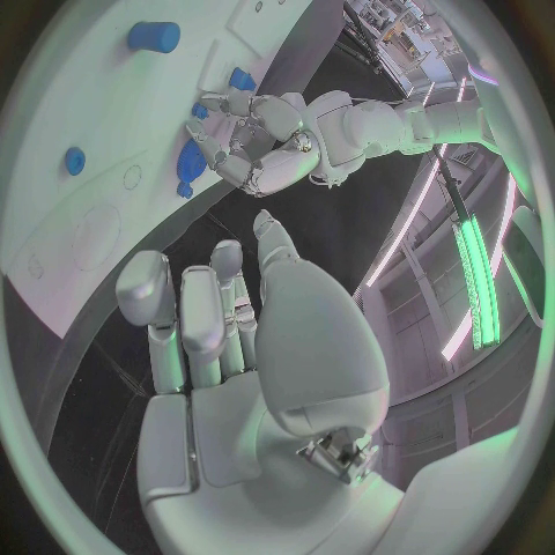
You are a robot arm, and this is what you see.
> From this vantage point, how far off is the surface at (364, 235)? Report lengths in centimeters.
100.9 cm
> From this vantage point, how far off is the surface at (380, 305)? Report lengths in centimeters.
213.5 cm
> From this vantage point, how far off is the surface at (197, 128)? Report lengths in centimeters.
14.0 cm
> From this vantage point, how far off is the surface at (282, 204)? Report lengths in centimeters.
98.0 cm
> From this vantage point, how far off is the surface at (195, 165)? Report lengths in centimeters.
18.8 cm
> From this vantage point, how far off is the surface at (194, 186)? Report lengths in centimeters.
25.6 cm
